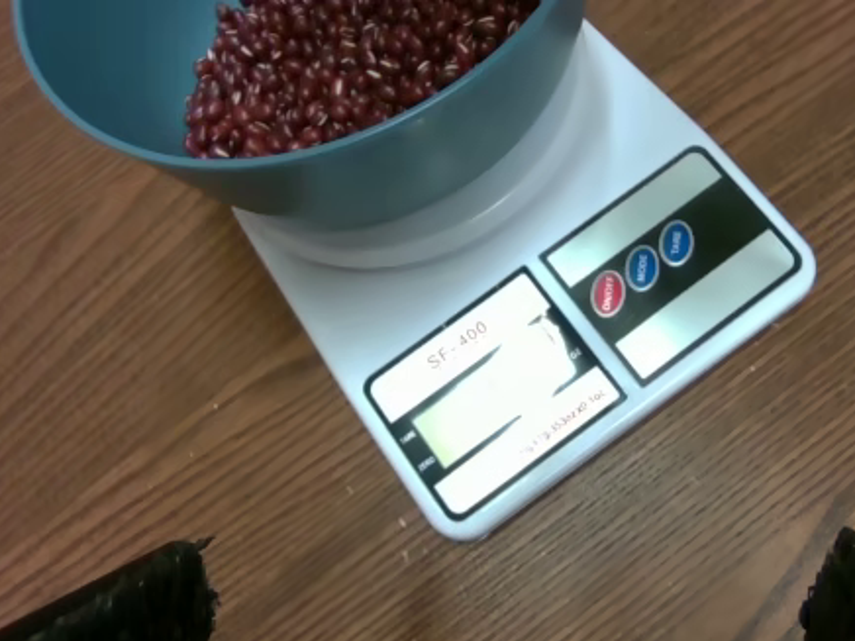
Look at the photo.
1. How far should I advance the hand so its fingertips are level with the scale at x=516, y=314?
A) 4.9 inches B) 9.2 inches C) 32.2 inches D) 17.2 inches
A
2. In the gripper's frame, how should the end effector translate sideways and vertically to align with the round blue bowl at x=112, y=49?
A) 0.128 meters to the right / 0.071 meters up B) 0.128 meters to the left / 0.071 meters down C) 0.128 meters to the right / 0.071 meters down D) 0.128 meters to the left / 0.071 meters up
D
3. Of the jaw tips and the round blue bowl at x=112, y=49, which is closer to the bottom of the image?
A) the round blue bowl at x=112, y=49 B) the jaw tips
B
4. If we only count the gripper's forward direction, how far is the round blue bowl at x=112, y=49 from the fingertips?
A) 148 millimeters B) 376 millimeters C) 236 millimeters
A
